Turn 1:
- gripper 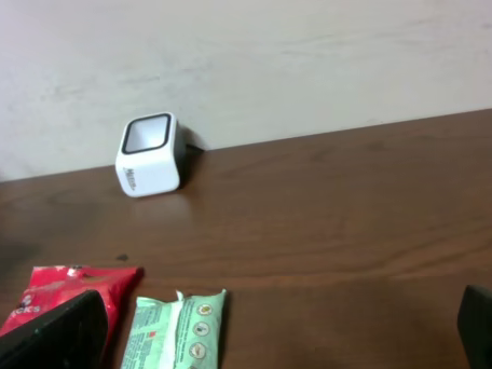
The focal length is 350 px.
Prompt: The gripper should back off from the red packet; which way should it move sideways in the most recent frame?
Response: right

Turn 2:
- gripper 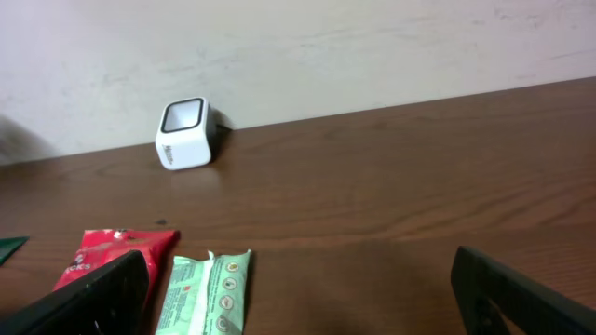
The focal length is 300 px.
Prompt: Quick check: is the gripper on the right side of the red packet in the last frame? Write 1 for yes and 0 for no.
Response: 1

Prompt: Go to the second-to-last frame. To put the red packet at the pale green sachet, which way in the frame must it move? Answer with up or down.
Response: down

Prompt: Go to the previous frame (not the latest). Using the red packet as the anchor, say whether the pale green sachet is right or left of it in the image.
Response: right

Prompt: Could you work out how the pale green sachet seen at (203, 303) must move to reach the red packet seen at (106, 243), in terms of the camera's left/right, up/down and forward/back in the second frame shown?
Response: left 13.8 centimetres; up 2.7 centimetres; forward 8.9 centimetres

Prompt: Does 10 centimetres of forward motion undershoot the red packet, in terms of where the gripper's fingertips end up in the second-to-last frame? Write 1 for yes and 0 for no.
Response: 1

